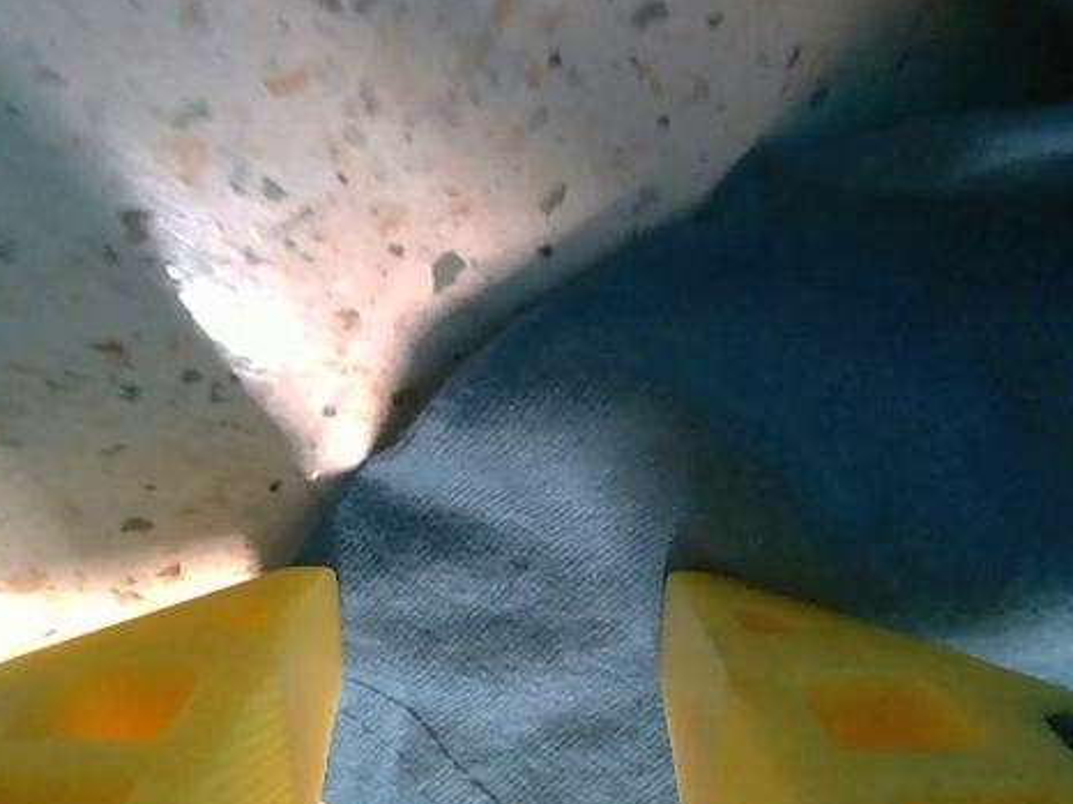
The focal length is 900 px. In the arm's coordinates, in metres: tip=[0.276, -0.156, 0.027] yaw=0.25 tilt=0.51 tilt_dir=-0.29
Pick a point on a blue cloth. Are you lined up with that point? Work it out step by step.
Blue cloth: pixel (906, 390)
Going straight down, the gripper lands at: (497, 609)
Error right in the image ≈ 0.034 m
Error up in the image ≈ 0.028 m
Image right, in the arm's axes = (cos(yaw), sin(yaw)) = (cos(0.25), sin(0.25)) = (0.969, 0.247)
Image up, in the arm's axes = (-sin(yaw), cos(yaw)) = (-0.247, 0.969)
Move = error right × image right + error up × image up = 0.034 × (0.969, 0.247) + 0.028 × (-0.247, 0.969) = (0.026, 0.036) m
Goal = tip + move = (0.276, -0.156) + (0.026, 0.036) = (0.302, -0.120) m
Distance to move = √(0.026² + 0.036²) = 0.044 m
Lined up (within 0.02 m)? 0.044 ≥ 0.02, so no
